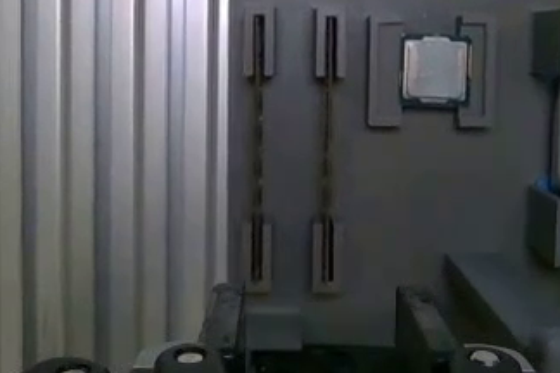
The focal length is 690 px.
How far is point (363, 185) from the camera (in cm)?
36.2
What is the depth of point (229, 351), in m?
0.114
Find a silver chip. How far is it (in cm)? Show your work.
Location: (434, 61)
Opposite edges: (434, 103), (436, 37)
Apparent size = sqrt((436 - 434)**2 + (103 - 37)**2) = 66 px
Physical size ~ 3.3 cm
Depth = focal length * physical size / apparent size = 690 * 3.3 / 66 = 34.5 cm
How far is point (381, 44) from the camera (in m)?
0.351
